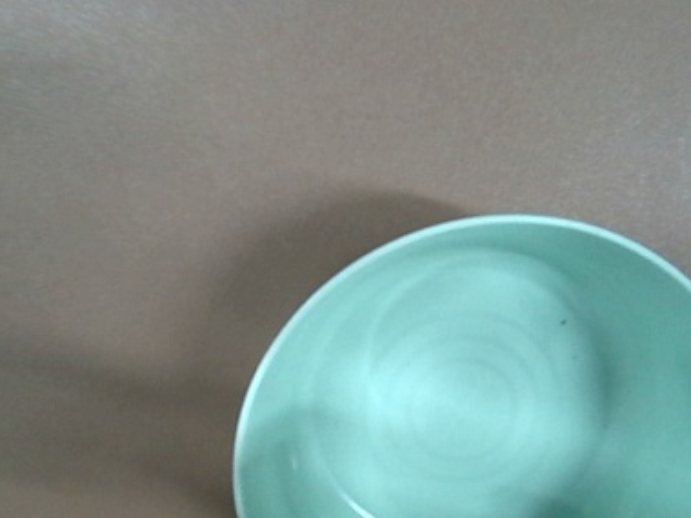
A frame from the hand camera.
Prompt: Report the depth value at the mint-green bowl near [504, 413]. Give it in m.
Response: Its depth is about 0.202 metres.

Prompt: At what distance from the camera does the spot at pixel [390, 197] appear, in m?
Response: I'd estimate 0.194 metres.

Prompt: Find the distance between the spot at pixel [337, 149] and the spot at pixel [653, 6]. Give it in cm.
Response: Approximately 8.9 centimetres.

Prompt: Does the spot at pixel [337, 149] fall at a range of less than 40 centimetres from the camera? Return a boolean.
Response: true

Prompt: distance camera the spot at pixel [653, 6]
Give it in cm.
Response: About 18.9 centimetres from the camera.

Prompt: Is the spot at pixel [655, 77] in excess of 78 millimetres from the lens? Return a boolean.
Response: true

